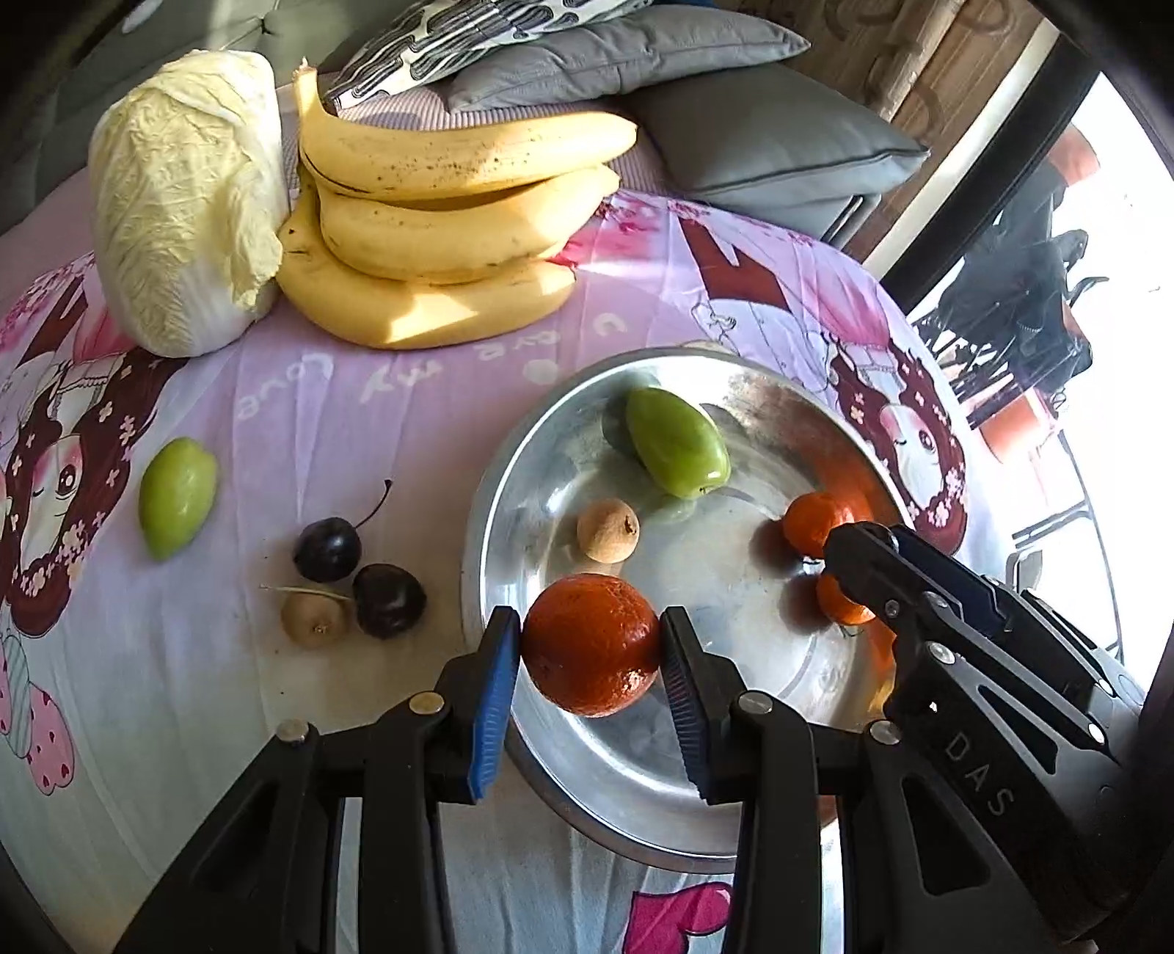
If someone slid the small round orange tangerine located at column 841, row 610 over to the green fruit located at column 679, row 442, would it travel up or down in the frame? up
Centring the small round orange tangerine horizontally in the frame: does it need to travel right or left? left
Is the green fruit located at column 679, row 442 wider than 0.6 inches across? yes
